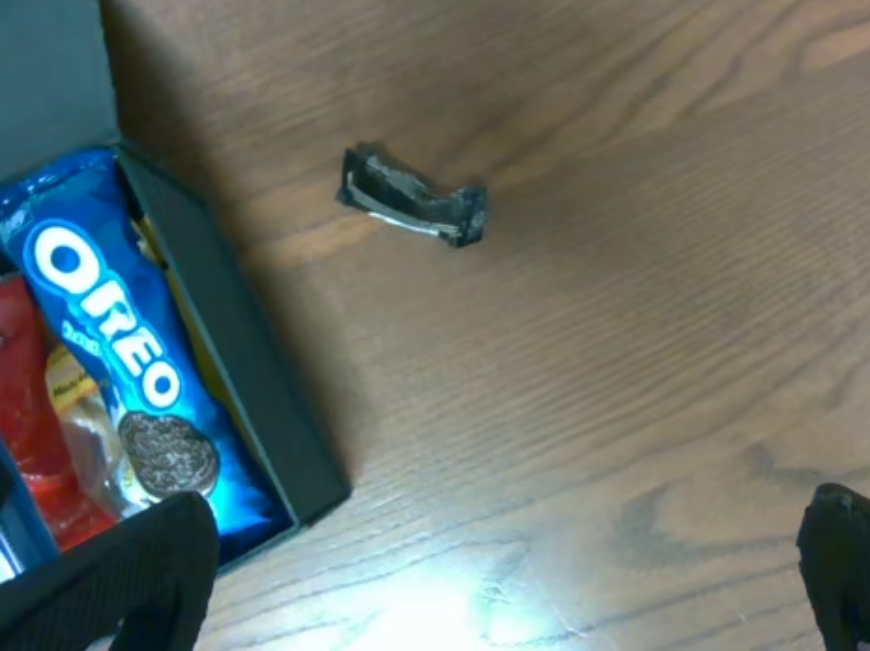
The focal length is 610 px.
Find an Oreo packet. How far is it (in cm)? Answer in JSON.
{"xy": [53, 217], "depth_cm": 23.8}
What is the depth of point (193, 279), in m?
0.256
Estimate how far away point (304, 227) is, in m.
0.334
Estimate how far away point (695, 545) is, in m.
0.314
